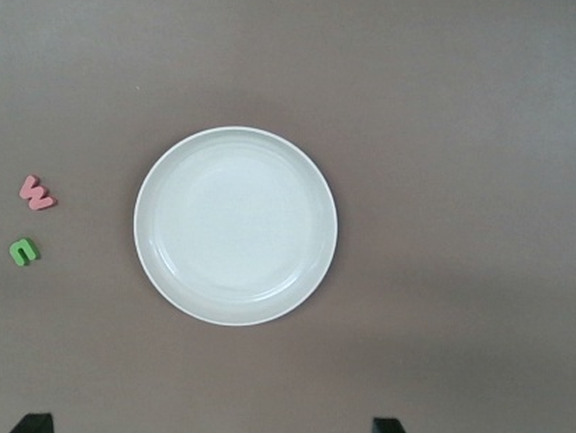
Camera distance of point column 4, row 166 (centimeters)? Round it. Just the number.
53
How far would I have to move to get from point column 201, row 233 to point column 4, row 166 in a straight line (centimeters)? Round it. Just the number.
21
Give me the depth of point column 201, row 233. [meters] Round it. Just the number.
0.54
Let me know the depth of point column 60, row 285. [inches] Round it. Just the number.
22
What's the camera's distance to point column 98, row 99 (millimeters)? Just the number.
522
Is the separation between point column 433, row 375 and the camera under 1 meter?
yes
